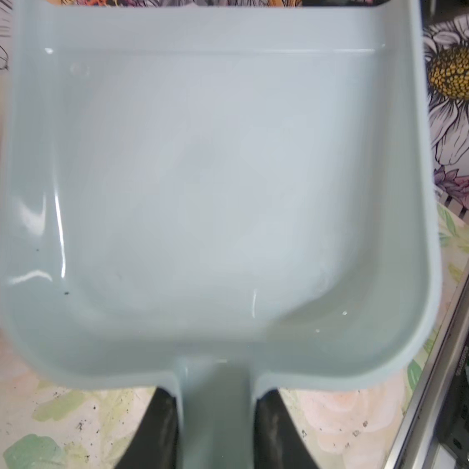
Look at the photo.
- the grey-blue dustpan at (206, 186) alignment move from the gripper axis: left 0.1 inches / up 2.0 inches
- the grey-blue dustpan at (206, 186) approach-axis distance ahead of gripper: 1.1 inches
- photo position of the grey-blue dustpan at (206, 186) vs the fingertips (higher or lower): higher
